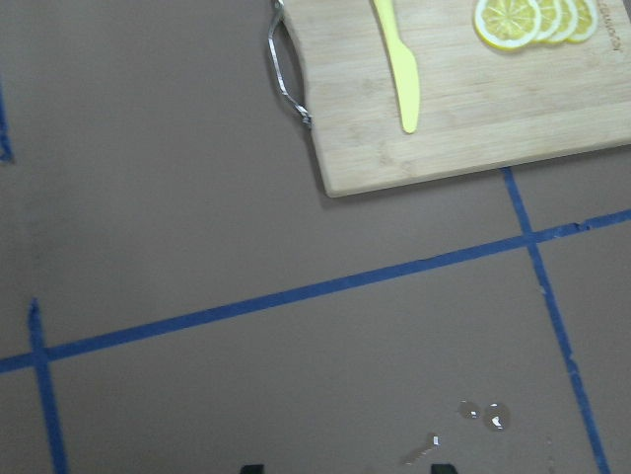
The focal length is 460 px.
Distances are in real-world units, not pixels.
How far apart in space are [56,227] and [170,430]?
0.566 feet

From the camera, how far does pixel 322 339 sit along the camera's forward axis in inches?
14.13

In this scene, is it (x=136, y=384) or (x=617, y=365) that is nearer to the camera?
(x=136, y=384)

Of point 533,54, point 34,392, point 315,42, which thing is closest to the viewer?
point 34,392

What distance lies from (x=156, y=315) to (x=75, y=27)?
244 mm

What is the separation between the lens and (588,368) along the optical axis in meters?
0.385

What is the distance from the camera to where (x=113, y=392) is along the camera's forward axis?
0.332m

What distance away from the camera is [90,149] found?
35.8cm

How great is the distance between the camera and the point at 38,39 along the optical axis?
0.367 m

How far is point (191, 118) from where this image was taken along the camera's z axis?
1.226 feet

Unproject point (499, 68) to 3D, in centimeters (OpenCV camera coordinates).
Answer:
(16.1, -15.1, 40.3)

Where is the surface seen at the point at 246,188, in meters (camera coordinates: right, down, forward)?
(-0.056, -0.042, 0.371)

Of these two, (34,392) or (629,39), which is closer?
(34,392)

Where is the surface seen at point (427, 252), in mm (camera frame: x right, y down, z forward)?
(93, 10, 382)

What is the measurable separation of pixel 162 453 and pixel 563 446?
0.315 metres

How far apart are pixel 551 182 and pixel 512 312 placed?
12.4 cm

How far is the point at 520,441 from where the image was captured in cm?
36.6

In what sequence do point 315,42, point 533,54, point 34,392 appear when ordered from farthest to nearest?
point 533,54
point 315,42
point 34,392

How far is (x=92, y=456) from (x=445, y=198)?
0.335 meters

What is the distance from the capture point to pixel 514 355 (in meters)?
0.378

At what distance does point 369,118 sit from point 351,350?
188 mm

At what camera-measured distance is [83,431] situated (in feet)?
1.065

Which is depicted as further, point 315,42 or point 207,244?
point 315,42
